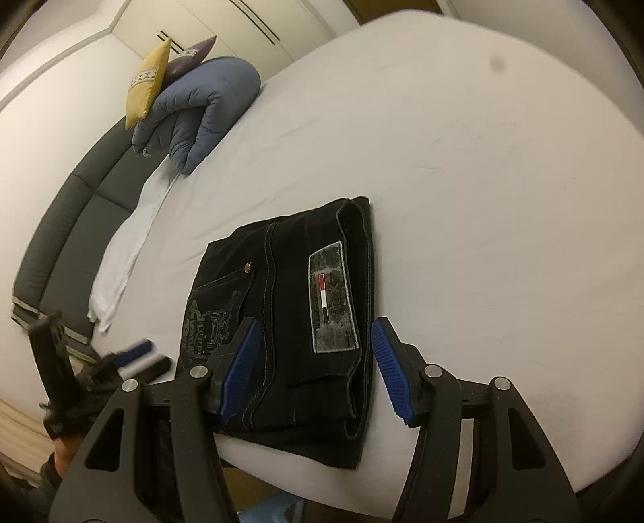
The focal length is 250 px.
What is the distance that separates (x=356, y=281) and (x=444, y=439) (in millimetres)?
132

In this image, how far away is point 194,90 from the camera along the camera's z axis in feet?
2.272

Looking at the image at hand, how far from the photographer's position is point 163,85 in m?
0.779

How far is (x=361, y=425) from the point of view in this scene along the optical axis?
132 millimetres

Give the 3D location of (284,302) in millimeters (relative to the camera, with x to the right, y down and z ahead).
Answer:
(-26, 27, 197)

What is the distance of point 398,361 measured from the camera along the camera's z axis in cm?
8.3

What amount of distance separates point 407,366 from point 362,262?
0.353ft

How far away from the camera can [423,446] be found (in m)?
0.047

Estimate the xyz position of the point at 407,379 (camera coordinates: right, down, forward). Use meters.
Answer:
(0.031, 0.037, 0.073)

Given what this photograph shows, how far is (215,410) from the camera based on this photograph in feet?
0.203

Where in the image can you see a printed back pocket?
[213,322]

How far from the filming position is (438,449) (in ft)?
0.146

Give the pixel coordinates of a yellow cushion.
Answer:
(147, 85)

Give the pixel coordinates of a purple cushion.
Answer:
[191,58]

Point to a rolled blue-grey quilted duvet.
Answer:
(201, 109)

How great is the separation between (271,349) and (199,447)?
0.143 metres

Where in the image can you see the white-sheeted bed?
[483, 181]

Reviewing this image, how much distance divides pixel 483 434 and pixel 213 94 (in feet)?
3.488

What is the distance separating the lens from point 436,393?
0.065 metres
